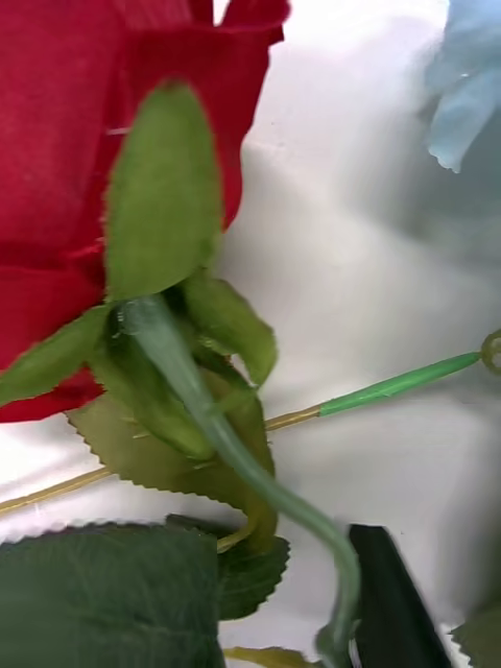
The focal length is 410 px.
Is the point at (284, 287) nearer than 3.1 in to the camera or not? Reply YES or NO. NO
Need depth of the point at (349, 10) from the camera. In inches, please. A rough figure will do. 5 in
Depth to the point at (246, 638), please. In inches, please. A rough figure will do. 5 in
